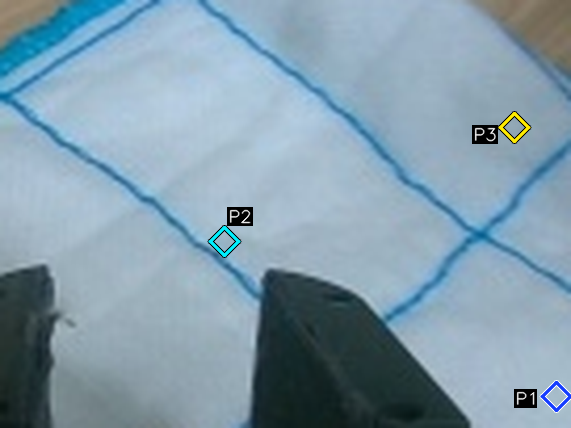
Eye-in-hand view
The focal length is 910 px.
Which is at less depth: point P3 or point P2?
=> For point P3 versus point P2, closer to the camera is point P2.
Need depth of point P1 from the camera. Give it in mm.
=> Point P1 sits 153 millimeters from the camera.
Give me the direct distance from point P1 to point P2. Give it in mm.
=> The straight-line distance between point P1 and point P2 is 57 millimeters.
